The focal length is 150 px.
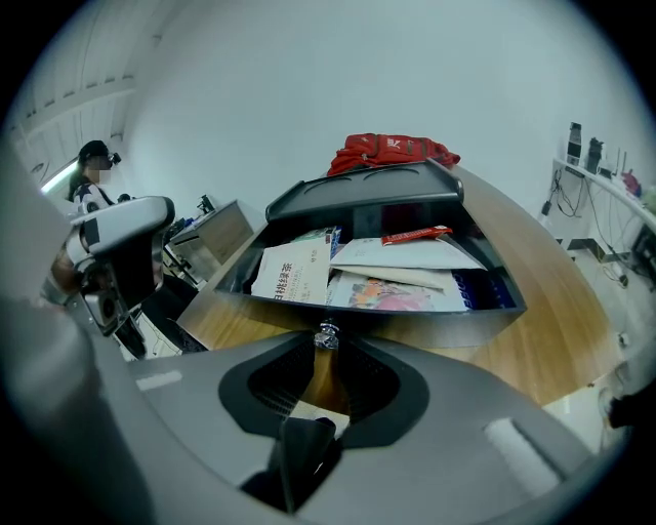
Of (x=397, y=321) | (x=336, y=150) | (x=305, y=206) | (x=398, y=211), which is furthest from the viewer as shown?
(x=336, y=150)

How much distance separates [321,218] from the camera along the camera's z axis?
185 mm

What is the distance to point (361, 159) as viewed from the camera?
19.31 inches

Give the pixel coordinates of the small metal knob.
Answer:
[326,335]

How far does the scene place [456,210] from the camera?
127mm

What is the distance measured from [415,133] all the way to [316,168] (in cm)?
60.0

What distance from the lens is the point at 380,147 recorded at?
19.58 inches

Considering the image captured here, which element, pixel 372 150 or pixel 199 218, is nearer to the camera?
pixel 372 150

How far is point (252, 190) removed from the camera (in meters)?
1.120

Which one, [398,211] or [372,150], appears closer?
[398,211]

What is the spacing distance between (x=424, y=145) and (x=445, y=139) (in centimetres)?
28.3

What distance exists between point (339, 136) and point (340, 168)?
1.269ft

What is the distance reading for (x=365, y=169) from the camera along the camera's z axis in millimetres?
249

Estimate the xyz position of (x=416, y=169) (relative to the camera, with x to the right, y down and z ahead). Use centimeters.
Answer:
(13.4, -13.8, 19.9)

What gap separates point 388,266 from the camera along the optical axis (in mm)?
127

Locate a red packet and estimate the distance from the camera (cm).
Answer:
(415, 236), 14.1 cm

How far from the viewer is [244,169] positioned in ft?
3.302

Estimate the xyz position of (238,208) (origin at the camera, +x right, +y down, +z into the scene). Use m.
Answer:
(-0.837, -0.477, 1.277)

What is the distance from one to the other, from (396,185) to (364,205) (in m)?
0.059

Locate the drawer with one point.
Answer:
[442,326]
